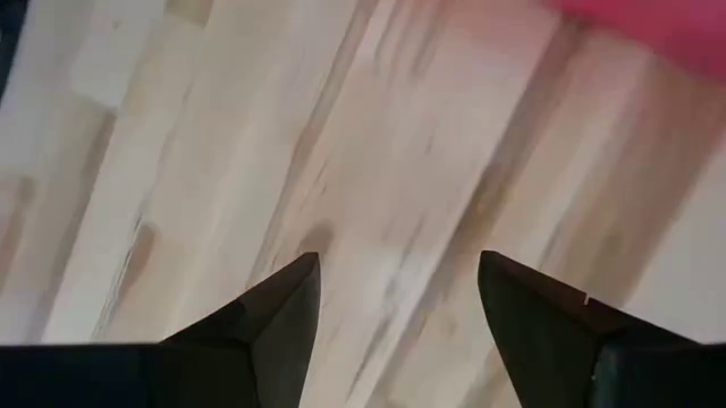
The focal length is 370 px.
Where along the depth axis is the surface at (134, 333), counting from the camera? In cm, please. 24.2 centimeters
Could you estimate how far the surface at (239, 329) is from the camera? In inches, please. 2.4 inches
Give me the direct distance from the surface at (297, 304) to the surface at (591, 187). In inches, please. 6.3 inches
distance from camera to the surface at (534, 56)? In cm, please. 18.1 centimeters
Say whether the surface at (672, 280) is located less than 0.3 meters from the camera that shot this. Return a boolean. true
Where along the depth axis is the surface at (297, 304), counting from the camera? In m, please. 0.080 meters
